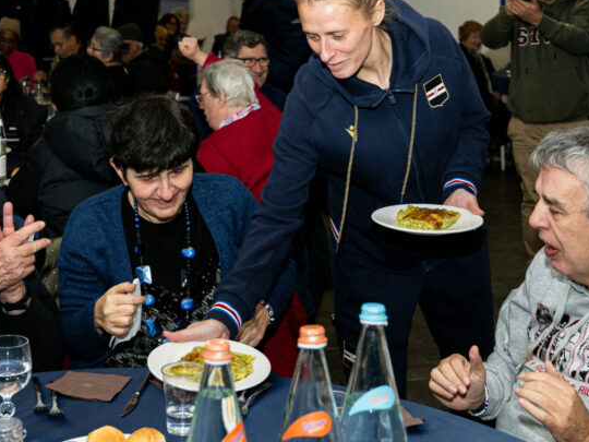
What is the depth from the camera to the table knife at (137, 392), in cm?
172.6
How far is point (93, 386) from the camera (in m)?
1.775
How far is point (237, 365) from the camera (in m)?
1.772
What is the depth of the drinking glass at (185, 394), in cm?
158.8
